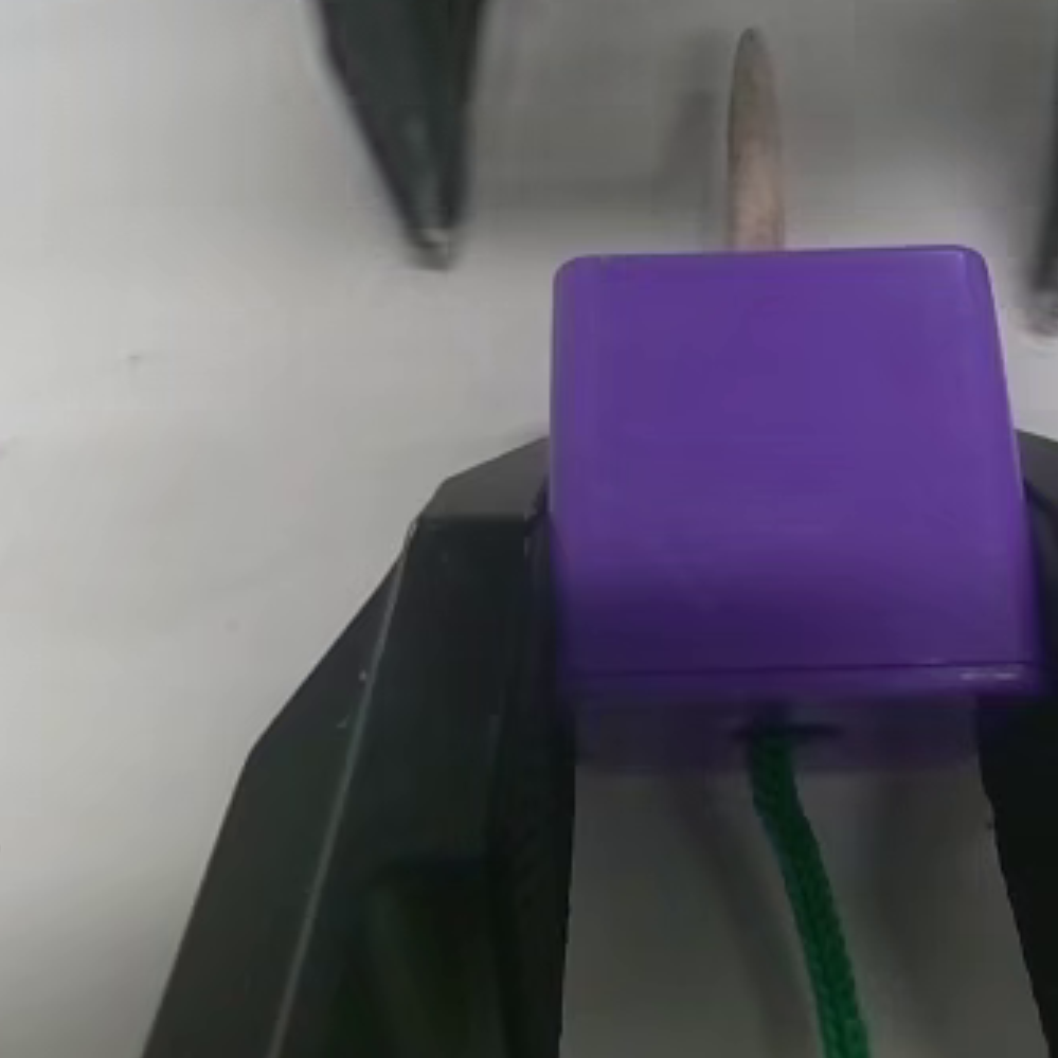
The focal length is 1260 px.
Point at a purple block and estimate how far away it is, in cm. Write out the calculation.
Pixel: (799, 459)
Opposite edges: (550, 485), (1017, 470)
Size in the image = √((1017 - 550)² + (485 - 470)²) = 467 px
Actual size ≈ 2.8 cm
Depth = focal length × actual size / size in the image = 1260 × 2.8 / 467 = 7.6 cm
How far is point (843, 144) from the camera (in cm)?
11.4
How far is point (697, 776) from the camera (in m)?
0.088
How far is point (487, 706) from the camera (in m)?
0.063
